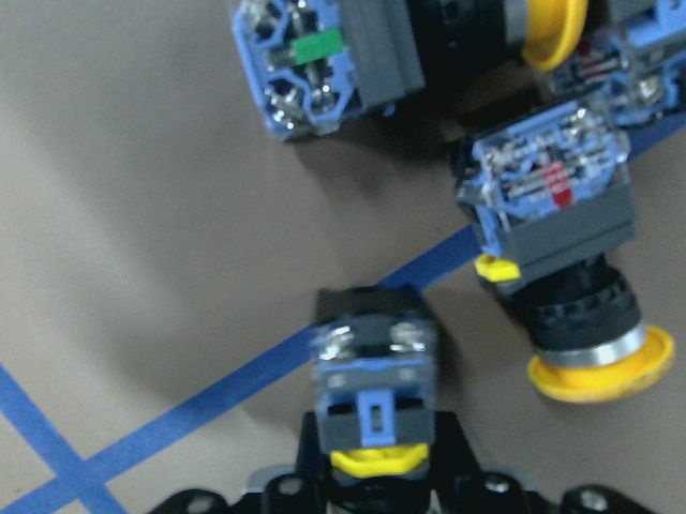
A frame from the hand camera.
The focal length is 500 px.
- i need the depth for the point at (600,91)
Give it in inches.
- 4.6 in
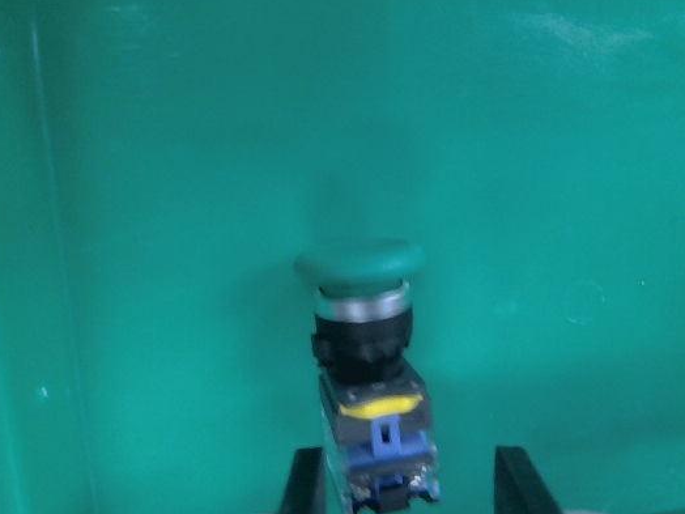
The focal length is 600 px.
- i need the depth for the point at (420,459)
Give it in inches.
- 7.1 in
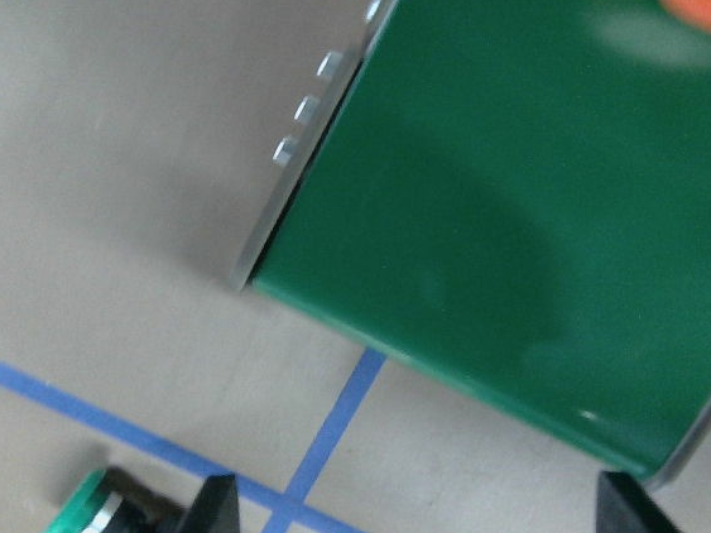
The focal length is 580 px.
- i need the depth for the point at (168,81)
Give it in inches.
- 9.1 in
